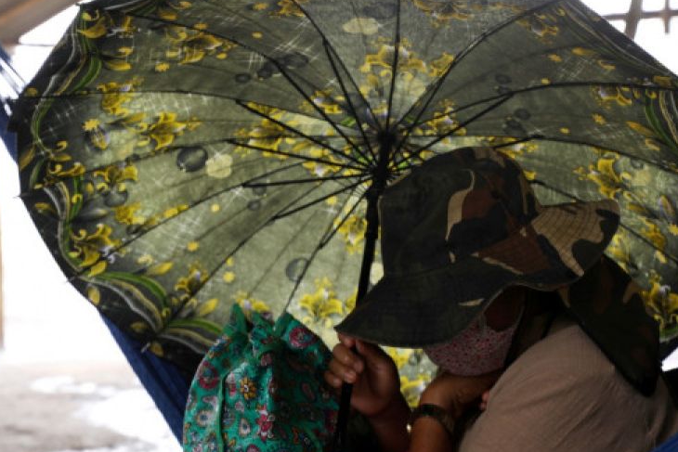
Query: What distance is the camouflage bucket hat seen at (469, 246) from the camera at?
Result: 1.6 metres.
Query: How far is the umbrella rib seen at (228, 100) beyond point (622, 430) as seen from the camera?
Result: 0.5 metres.
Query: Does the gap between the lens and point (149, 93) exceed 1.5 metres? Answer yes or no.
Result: Yes.
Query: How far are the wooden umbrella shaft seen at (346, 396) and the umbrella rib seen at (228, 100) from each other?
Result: 0.6 metres.
